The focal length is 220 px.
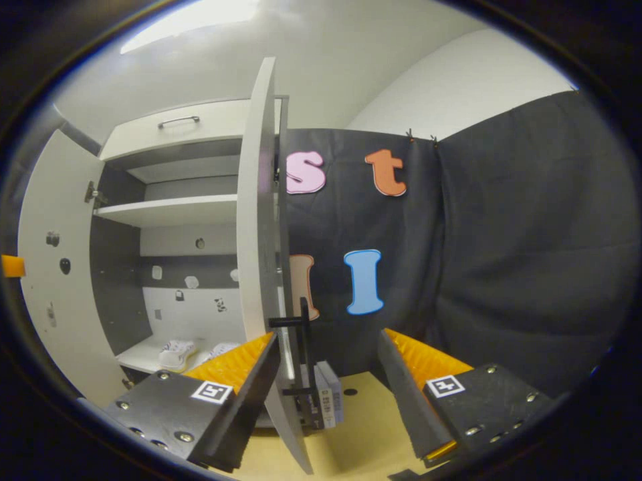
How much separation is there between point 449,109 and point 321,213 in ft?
3.407

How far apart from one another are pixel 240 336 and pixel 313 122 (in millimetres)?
2392

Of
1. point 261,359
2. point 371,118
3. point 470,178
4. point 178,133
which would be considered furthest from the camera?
point 371,118

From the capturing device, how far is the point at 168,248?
583 millimetres

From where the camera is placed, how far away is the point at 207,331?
0.571m

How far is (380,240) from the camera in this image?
2.857 ft

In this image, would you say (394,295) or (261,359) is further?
(394,295)

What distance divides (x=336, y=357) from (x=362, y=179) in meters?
0.902

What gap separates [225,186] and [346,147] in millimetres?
611

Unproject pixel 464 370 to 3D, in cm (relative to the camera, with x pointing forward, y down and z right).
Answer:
(7.5, 7.9, 7.7)

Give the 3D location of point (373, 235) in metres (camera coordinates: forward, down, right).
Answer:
(0.873, -0.024, 0.219)

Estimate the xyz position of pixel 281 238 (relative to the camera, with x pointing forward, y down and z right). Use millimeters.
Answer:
(404, -4, -76)

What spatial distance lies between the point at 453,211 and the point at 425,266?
309mm

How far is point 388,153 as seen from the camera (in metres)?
0.920

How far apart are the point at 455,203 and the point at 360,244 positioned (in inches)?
19.04

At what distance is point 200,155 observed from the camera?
462 mm

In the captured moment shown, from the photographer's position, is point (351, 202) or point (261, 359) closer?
point (261, 359)

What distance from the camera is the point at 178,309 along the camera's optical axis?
55.9 cm

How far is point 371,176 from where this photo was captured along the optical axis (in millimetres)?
911

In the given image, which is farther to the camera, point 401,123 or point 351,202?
point 401,123

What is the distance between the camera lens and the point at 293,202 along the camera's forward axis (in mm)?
877

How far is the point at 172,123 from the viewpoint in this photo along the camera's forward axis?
0.367 metres

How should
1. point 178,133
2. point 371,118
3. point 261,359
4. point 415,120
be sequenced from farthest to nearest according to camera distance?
point 371,118 → point 415,120 → point 178,133 → point 261,359
